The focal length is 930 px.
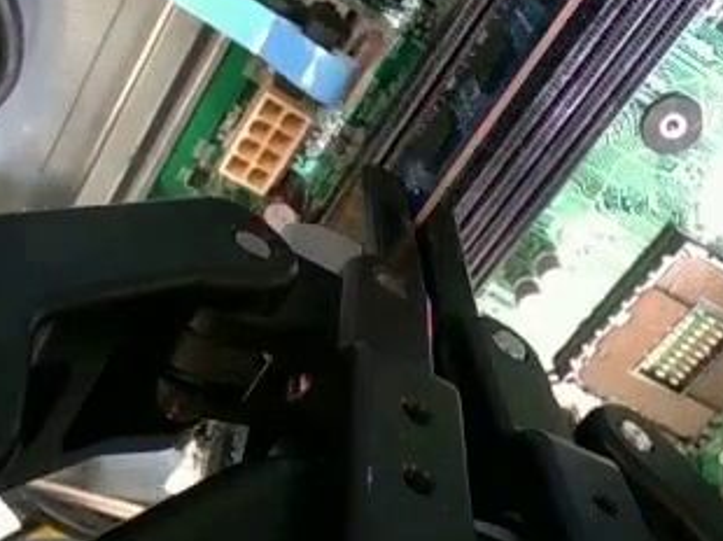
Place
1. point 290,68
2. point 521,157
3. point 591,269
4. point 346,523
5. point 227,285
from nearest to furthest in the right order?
1. point 346,523
2. point 227,285
3. point 290,68
4. point 521,157
5. point 591,269

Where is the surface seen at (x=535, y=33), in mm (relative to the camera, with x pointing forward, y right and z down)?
(162, 31, -42)

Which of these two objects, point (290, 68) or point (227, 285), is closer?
point (227, 285)

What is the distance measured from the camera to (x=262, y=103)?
0.163 meters

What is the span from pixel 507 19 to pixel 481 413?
3.16 inches

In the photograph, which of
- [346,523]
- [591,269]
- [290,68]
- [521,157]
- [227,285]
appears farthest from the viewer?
[591,269]

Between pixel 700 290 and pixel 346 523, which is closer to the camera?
pixel 346 523

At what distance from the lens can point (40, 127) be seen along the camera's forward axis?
19.2 cm

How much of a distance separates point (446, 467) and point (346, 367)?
1.8 centimetres

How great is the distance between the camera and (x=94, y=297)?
89 millimetres

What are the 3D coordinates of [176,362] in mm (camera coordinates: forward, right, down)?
(105, -21, 10)

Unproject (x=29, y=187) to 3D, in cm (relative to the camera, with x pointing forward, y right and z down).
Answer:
(20.0, -7.2, -1.8)

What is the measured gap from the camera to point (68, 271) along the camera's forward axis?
0.295 ft

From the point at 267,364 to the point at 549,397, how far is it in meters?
0.037

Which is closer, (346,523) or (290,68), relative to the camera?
(346,523)

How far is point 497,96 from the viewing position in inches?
6.61

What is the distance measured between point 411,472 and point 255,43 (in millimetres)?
90

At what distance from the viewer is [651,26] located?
16.2 centimetres

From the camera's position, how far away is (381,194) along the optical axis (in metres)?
0.152

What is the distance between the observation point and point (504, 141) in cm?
17.3

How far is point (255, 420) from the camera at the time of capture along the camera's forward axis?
11.1cm

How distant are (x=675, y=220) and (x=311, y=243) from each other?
3.62 inches

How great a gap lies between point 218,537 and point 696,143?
0.139m
